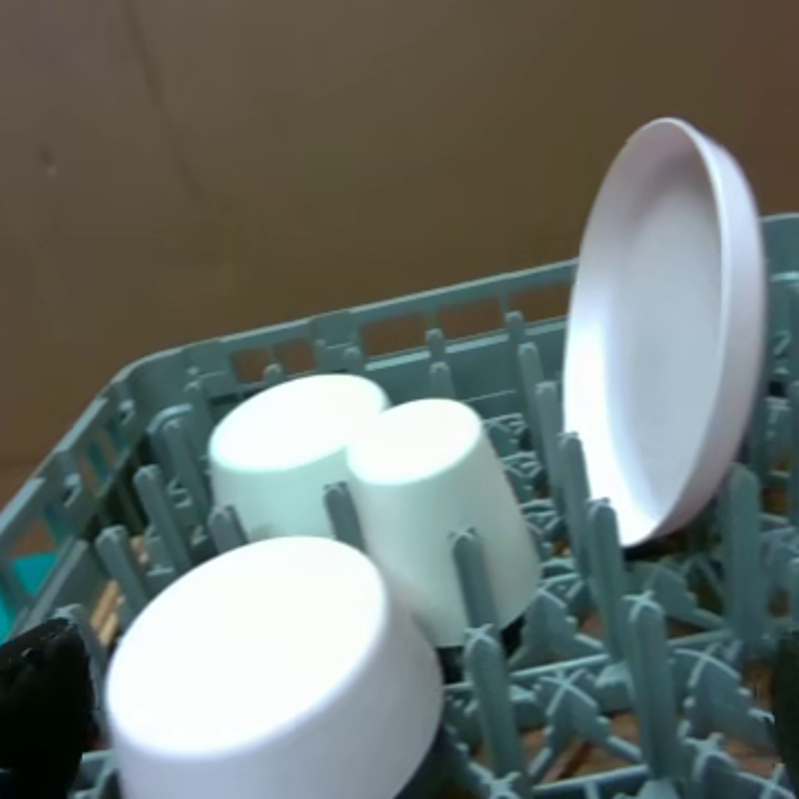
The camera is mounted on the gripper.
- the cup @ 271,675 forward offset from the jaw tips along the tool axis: 9.0 centimetres
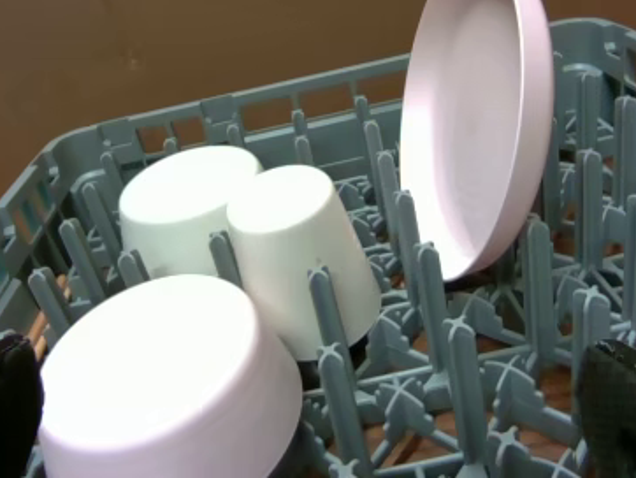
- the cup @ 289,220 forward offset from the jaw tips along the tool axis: 16.2 centimetres
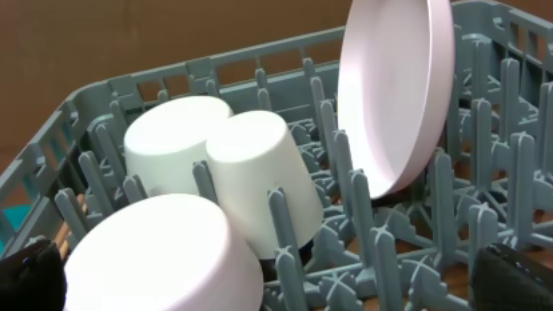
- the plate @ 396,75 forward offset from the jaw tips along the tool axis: 24.6 centimetres
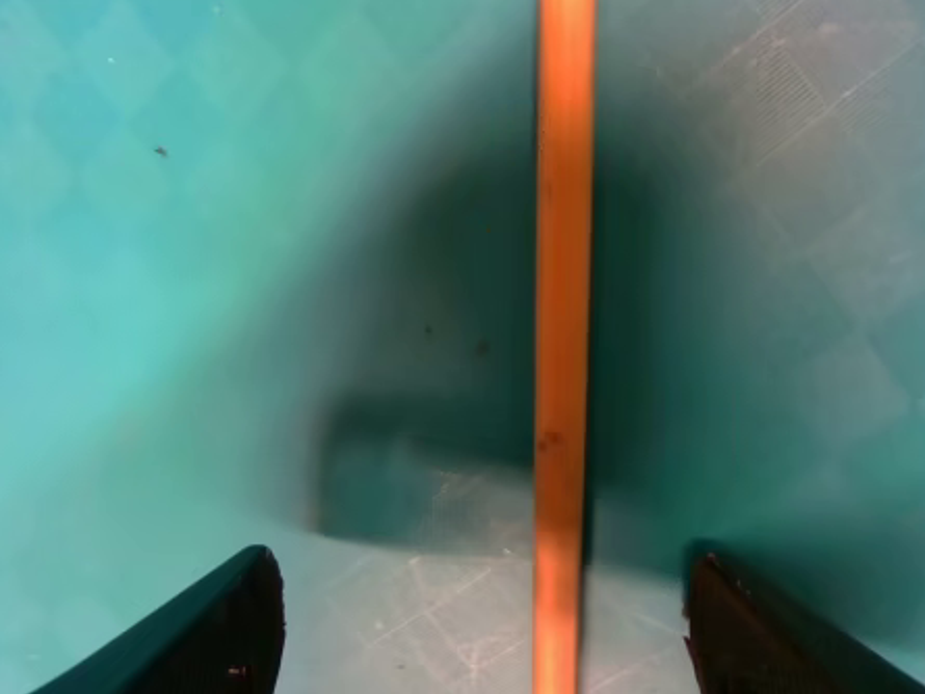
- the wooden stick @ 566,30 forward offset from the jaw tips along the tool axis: 2.3 centimetres
